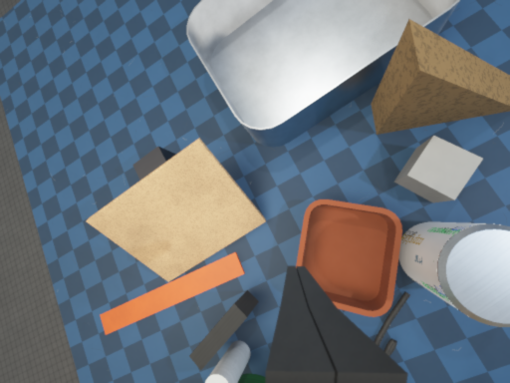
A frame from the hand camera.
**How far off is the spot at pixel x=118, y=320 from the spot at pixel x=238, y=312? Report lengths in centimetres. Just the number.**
22

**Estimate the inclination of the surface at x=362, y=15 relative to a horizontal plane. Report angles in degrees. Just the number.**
0

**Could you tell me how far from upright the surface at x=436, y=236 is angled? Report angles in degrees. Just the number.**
0

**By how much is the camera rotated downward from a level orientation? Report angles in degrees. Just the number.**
74

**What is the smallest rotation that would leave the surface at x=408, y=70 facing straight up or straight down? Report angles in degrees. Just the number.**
90

